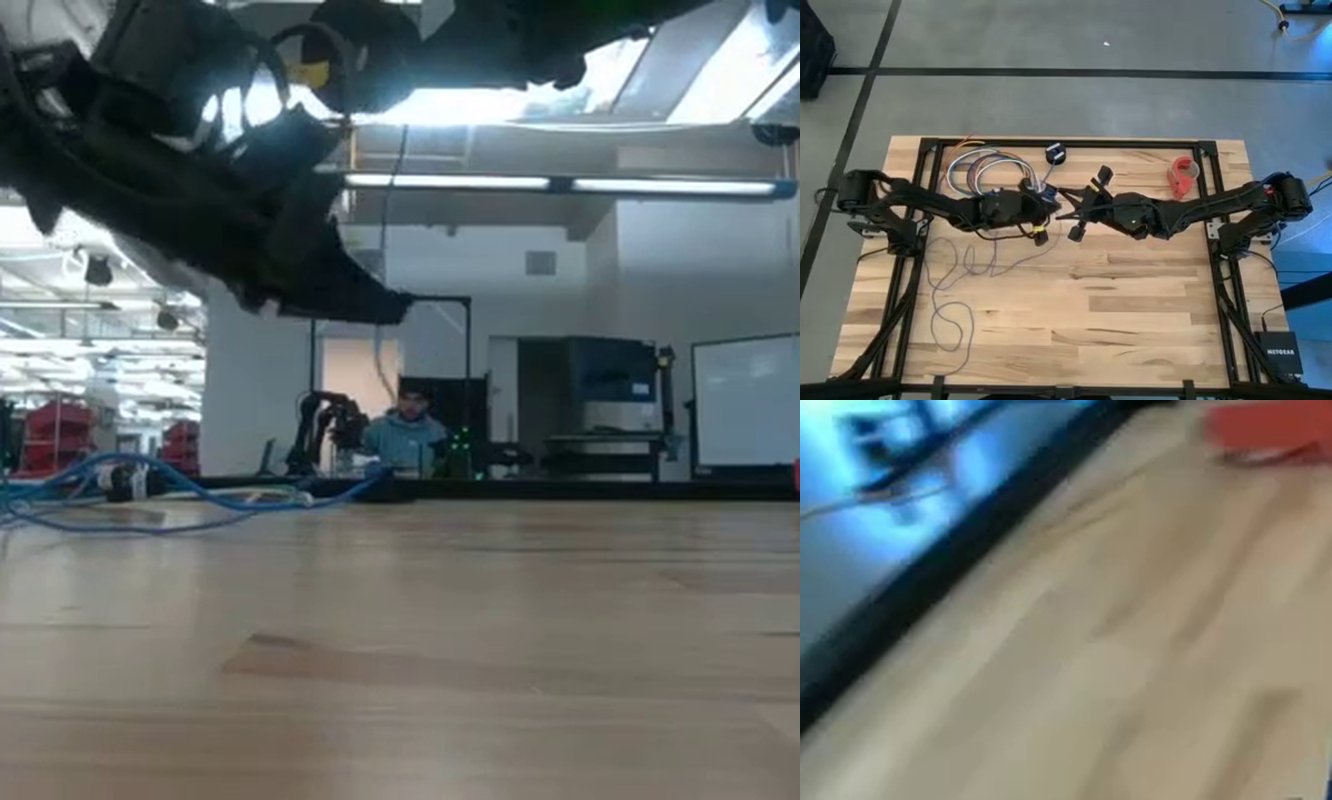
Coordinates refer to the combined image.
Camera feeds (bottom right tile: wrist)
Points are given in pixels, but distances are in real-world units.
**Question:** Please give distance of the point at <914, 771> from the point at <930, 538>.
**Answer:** about 0.173m

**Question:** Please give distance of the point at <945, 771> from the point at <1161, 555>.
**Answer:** about 0.169m

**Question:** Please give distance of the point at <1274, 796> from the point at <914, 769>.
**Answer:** about 0.153m

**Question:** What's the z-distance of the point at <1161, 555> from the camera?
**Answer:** about 0.433m

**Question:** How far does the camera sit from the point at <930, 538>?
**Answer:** about 0.478m

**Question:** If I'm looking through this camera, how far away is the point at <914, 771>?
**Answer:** about 0.341m

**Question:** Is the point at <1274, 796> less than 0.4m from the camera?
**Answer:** yes

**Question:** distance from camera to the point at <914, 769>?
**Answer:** about 0.343m

